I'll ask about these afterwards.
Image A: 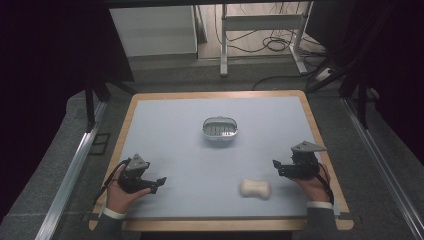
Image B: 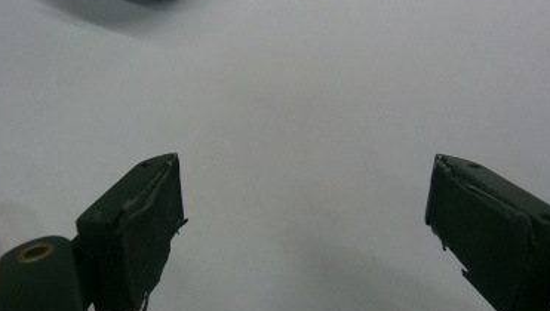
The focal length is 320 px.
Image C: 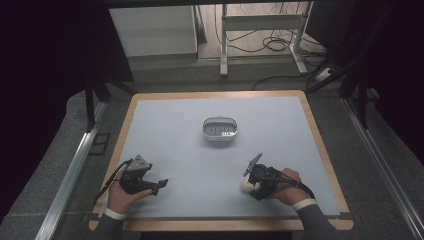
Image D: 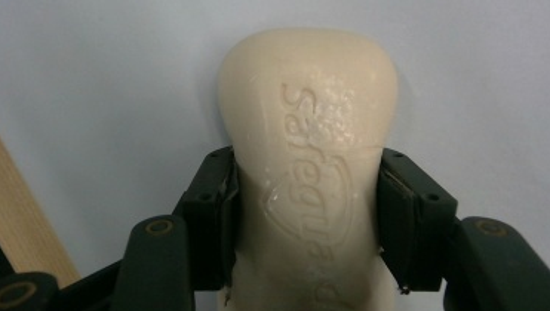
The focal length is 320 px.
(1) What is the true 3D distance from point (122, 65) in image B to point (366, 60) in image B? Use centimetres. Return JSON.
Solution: {"estimate_cm": 15.7}
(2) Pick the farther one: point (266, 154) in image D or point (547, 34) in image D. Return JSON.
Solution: {"estimate": "point (547, 34) in image D"}
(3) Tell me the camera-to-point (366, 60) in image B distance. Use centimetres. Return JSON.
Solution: {"estimate_cm": 21.0}
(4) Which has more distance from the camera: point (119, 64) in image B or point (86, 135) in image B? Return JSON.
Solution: {"estimate": "point (119, 64) in image B"}
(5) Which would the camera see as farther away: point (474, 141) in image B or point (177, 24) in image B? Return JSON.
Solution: {"estimate": "point (177, 24) in image B"}
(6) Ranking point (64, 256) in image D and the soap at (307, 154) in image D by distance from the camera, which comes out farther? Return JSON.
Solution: {"estimate": "point (64, 256) in image D"}
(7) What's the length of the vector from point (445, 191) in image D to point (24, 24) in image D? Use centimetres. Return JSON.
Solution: {"estimate_cm": 13.8}
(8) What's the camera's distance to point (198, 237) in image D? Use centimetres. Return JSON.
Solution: {"estimate_cm": 7.2}
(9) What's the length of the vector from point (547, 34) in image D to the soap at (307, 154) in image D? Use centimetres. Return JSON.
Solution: {"estimate_cm": 10.6}
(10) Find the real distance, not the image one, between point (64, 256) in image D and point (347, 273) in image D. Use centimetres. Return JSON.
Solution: {"estimate_cm": 9.9}
